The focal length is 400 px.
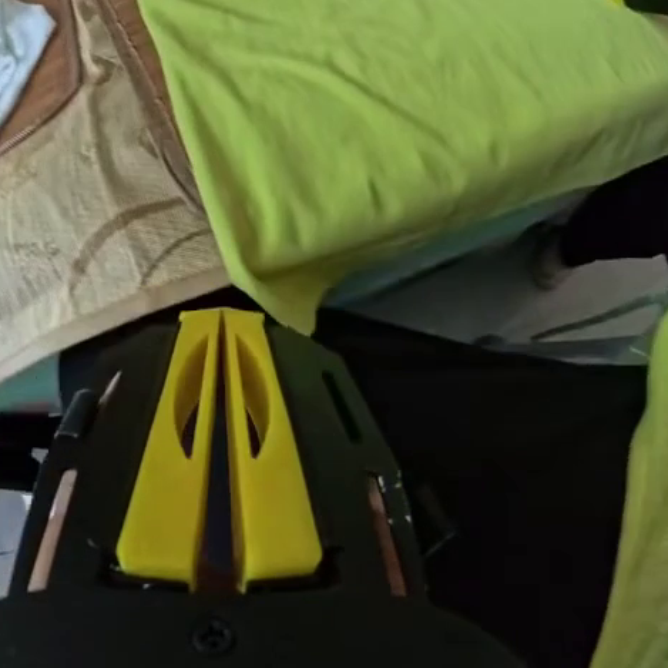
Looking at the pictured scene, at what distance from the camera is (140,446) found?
0.235ft

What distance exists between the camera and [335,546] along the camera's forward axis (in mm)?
67

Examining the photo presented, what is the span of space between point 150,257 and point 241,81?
122 mm

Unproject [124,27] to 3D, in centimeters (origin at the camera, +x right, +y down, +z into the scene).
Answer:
(-15.6, -26.3, 24.8)

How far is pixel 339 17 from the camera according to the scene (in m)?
0.238

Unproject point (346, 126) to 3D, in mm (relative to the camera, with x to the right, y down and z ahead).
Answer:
(12, -111, 204)

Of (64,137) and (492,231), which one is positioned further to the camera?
(492,231)

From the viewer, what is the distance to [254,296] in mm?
187

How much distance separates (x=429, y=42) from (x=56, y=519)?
0.990 feet

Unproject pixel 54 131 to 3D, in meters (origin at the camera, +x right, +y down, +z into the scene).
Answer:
(-0.177, -0.139, 0.202)

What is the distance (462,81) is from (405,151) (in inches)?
2.73

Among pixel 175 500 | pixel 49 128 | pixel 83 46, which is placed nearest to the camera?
pixel 175 500

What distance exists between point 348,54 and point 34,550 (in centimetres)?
27.4

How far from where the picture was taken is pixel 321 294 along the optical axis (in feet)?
0.723

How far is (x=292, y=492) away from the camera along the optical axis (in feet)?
0.240

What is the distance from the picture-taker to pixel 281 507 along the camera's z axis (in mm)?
70

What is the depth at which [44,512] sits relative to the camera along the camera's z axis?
5.5 centimetres

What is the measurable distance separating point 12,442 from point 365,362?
381mm

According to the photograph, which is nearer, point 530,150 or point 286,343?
point 286,343

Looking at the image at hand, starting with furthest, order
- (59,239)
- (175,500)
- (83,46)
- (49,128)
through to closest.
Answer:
(83,46) → (49,128) → (59,239) → (175,500)

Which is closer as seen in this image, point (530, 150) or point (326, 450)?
point (326, 450)

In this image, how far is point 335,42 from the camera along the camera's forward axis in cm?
22.3

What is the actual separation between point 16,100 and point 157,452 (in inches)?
13.57
